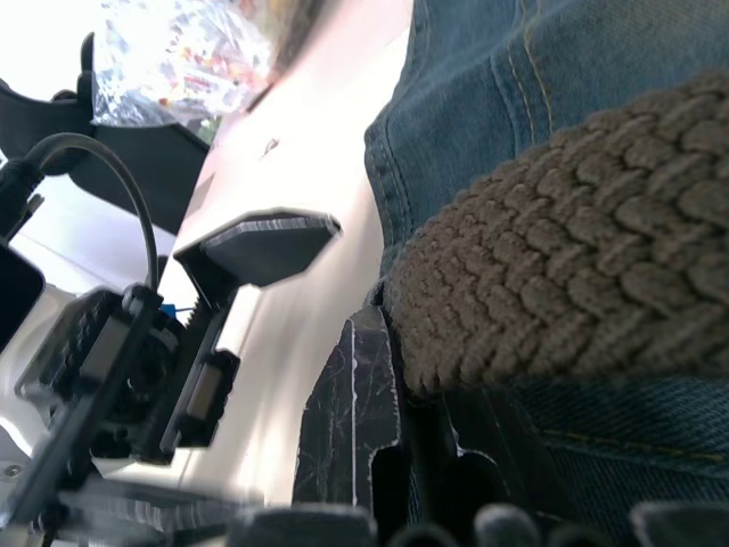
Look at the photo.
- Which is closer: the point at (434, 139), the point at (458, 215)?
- The point at (458, 215) is closer to the camera.
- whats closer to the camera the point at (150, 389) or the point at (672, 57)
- The point at (672, 57) is closest.
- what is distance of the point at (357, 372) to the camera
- Depth: 66 mm.
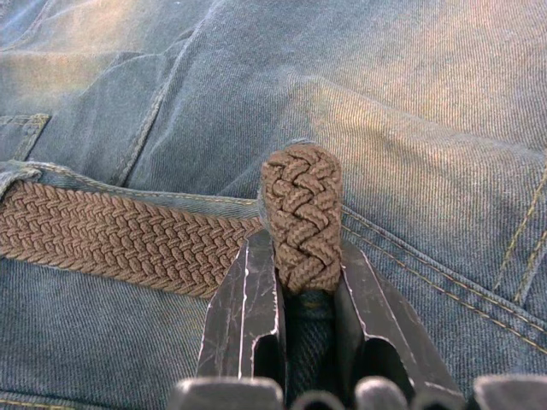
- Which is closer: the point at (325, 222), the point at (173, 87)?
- The point at (325, 222) is closer to the camera.
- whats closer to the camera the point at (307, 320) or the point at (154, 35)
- The point at (307, 320) is closest.
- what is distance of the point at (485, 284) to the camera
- Depth: 96 mm.
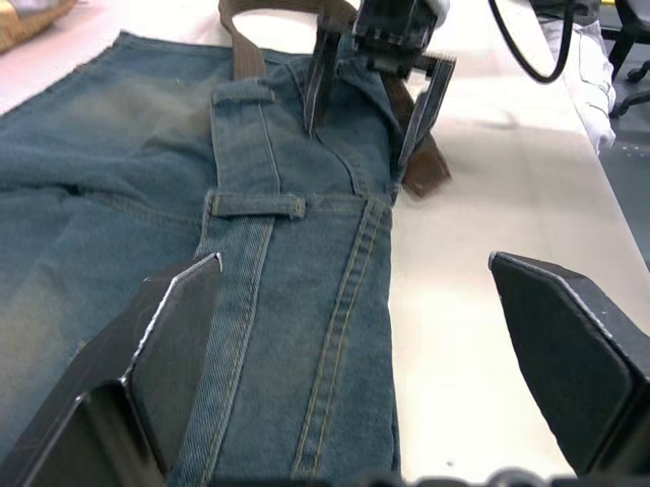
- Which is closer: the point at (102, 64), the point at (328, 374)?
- The point at (328, 374) is closer to the camera.
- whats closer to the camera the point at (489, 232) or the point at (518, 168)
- The point at (489, 232) is closest.
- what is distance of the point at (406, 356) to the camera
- Depth: 194 mm.
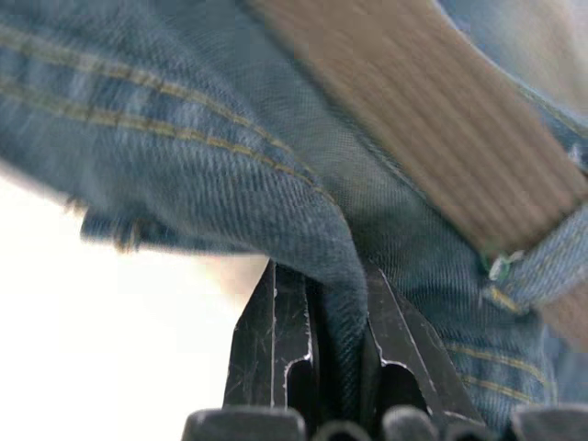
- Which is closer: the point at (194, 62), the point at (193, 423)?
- The point at (193, 423) is closer to the camera.
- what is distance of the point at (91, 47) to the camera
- Depth: 64 mm.
